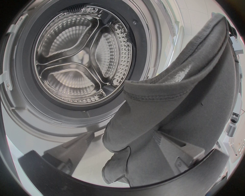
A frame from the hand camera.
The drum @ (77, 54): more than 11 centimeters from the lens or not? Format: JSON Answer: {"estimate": true}
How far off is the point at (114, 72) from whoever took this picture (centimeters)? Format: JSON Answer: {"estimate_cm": 46.6}
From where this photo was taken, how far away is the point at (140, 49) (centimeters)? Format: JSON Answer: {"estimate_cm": 17.7}
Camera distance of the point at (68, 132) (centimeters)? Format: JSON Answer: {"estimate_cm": 13.3}
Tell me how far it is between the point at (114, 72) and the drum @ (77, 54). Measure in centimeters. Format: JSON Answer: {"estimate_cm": 27.2}
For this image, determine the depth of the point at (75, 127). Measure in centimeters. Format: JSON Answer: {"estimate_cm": 13.9}
